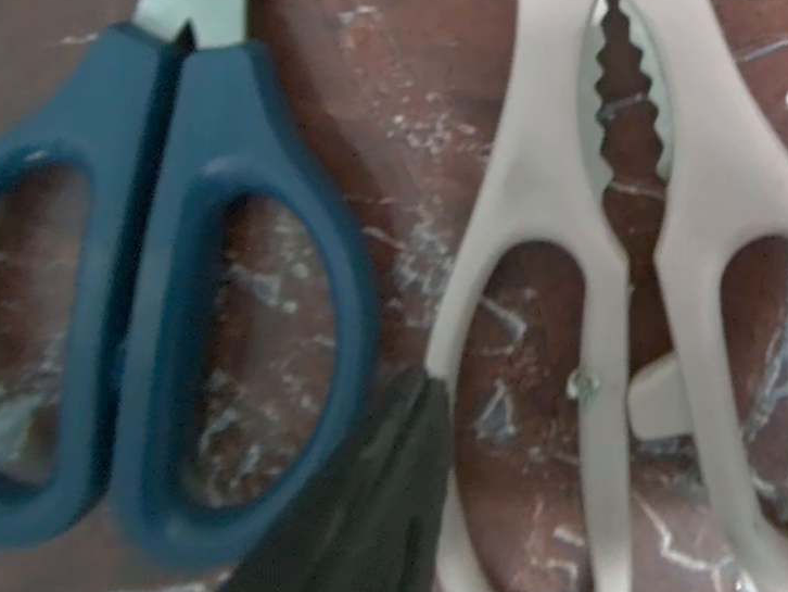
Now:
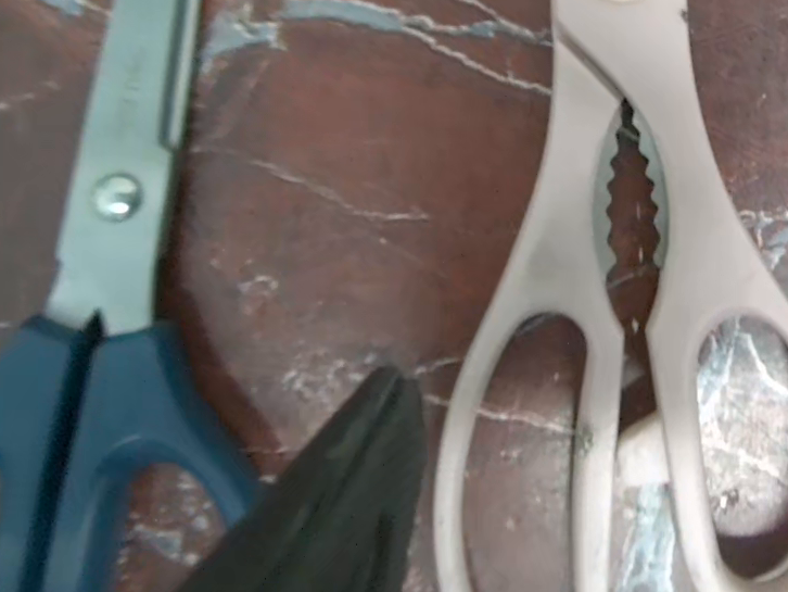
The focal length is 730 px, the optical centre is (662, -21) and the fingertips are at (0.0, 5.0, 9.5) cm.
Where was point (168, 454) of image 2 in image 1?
[265, 187]
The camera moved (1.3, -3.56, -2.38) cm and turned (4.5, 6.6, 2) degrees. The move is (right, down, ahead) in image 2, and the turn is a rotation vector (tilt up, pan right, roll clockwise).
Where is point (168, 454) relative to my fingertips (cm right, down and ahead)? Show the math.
Same point in image 1: (265, 187)
Lens distortion: small, but non-square pixels can throw off triangulation
Depth by eye ≈ 12.0 cm
Right of the camera ≈ -8.1 cm
Down from the camera ≈ 7.3 cm
Offset = (right, down, depth) − fingertips = (-8.1, 7.3, 12.0) − (0.0, 5.0, 9.5) = (-8.1, 2.3, 2.5) cm
Between the fingers? no
